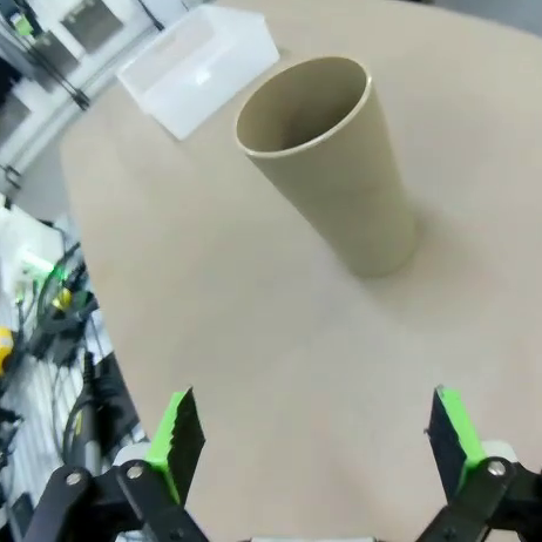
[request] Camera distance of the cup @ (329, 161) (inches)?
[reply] 8.6 inches
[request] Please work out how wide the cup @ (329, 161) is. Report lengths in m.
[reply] 0.075 metres
